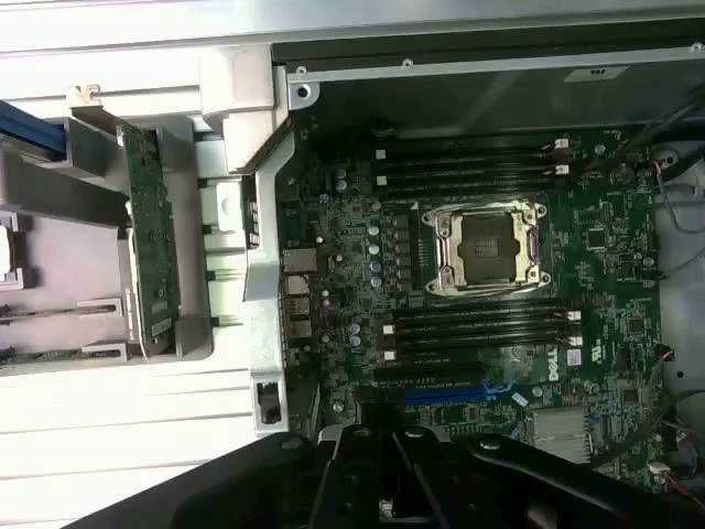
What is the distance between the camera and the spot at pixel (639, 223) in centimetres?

~35.7 cm

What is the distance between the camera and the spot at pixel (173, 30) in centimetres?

~36.8 cm

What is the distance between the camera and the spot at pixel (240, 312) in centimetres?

~37.2 cm

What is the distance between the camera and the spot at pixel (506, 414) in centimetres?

~36.1 cm

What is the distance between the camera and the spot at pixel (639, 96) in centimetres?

~28.9 cm

